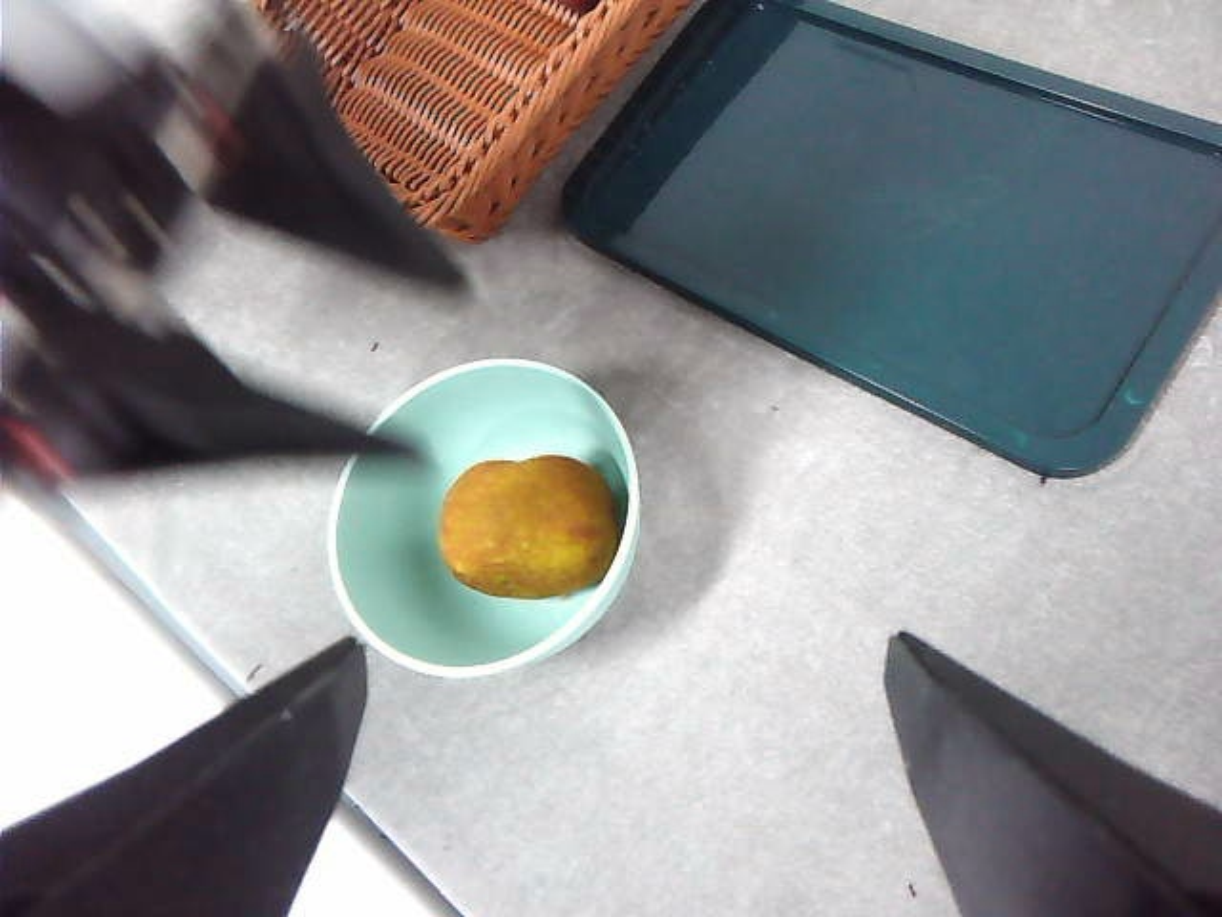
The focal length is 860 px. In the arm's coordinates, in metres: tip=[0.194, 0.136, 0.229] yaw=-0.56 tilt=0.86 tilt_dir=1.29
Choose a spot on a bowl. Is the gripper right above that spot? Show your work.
Bowl: pixel (382, 574)
Spot straight below the gripper: (796, 785)
Gap right in the picture ≈ -0.140 m
Gap up in the picture ≈ 0.071 m
Picture right, in the arm's axes = (cos(yaw), sin(yaw)) = (cos(-0.56), sin(-0.56)) = (0.847, -0.531)
Picture up, in the arm's axes = (-sin(yaw), cos(yaw)) = (0.531, 0.847)
Move = gap right * picture right + gap up * picture up = -0.140 * (0.847, -0.531) + 0.071 * (0.531, 0.847) = (-0.081, 0.134) m
Target = tip + move = (0.194, 0.136) + (-0.081, 0.134) = (0.113, 0.270) m
Length of the move = sqrt((-0.081)^2 + 0.134^2) = 0.157 m
Lined up (within 0.02 m)? 0.157 >= 0.02, so no
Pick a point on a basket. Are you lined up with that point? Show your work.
Basket: pixel (459, 94)
Spot straight below the gripper: (796, 785)
Gap right in the picture ≈ -0.147 m
Gap up in the picture ≈ 0.338 m
Picture right, in the arm's axes = (cos(yaw), sin(yaw)) = (cos(-0.56), sin(-0.56)) = (0.847, -0.531)
Picture up, in the arm's axes = (-sin(yaw), cos(yaw)) = (0.531, 0.847)
Move = gap right * picture right + gap up * picture up = -0.147 * (0.847, -0.531) + 0.338 * (0.531, 0.847) = (0.055, 0.364) m
Target = tip + move = (0.194, 0.136) + (0.055, 0.364) = (0.249, 0.500) m
Length of the move = sqrt(0.055^2 + 0.364^2) = 0.368 m
Lined up (within 0.02 m)? 0.368 >= 0.02, so no
